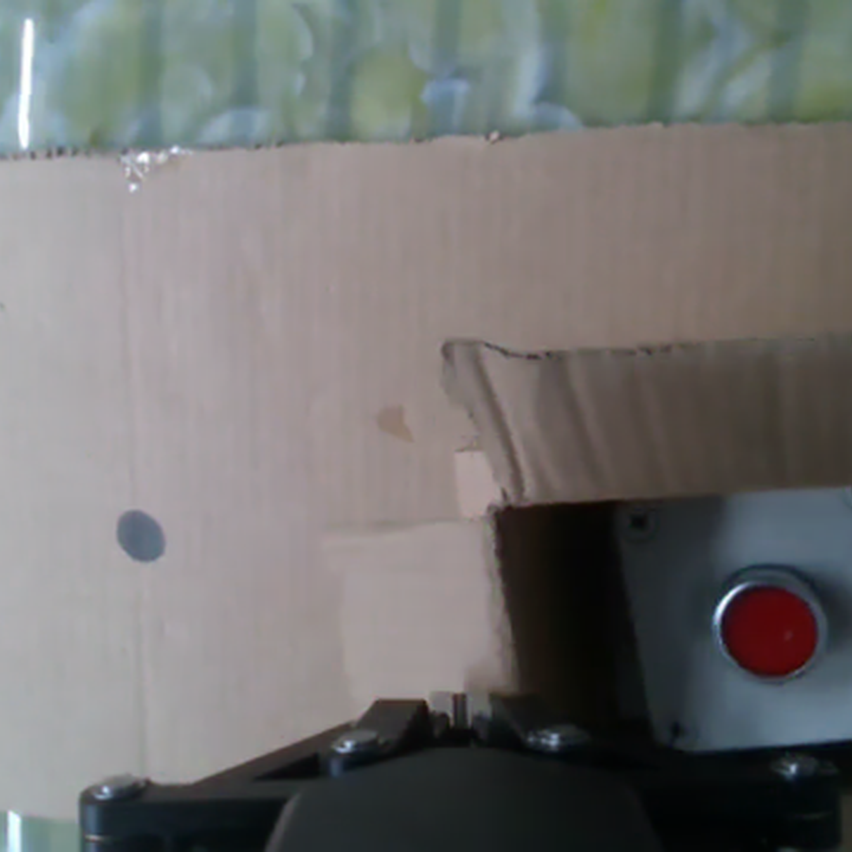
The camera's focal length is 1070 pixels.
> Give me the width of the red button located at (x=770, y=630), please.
0.023 m
